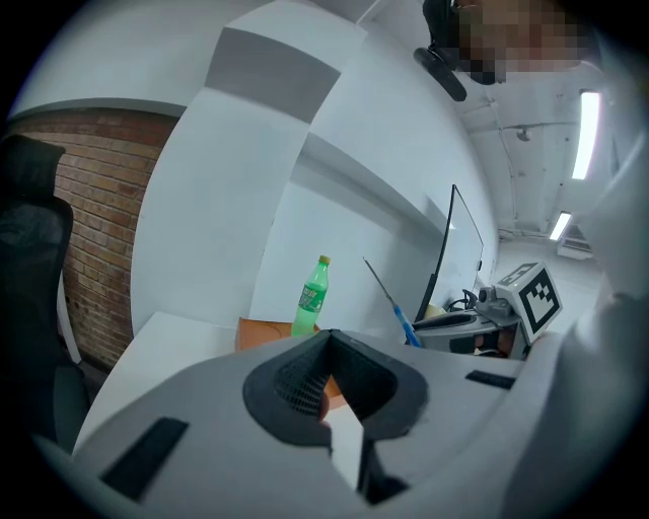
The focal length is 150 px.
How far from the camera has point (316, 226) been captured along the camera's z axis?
0.701 meters

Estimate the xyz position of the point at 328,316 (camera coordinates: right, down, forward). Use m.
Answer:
(0.008, 0.329, 0.825)

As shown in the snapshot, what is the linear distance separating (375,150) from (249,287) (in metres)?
0.759

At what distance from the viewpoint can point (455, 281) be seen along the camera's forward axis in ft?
3.058

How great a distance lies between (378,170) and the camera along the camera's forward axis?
0.622 m

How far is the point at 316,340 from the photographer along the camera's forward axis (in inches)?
3.72

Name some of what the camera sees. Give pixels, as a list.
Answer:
- scissors (390, 299)

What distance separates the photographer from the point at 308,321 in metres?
0.380

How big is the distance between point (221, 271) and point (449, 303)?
1.392 meters

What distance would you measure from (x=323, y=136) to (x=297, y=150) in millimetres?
146

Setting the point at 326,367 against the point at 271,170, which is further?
the point at 271,170

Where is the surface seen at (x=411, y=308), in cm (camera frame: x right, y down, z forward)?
(74.2, 44.5, 121.3)

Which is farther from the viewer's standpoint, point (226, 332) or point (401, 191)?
point (401, 191)

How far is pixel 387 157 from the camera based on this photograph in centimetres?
63.8

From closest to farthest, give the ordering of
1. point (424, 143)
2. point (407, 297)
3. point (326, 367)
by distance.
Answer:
point (326, 367) → point (424, 143) → point (407, 297)

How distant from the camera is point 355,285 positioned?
34.19 inches

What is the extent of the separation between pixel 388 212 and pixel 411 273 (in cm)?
53.4

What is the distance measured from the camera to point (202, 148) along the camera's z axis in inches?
12.26
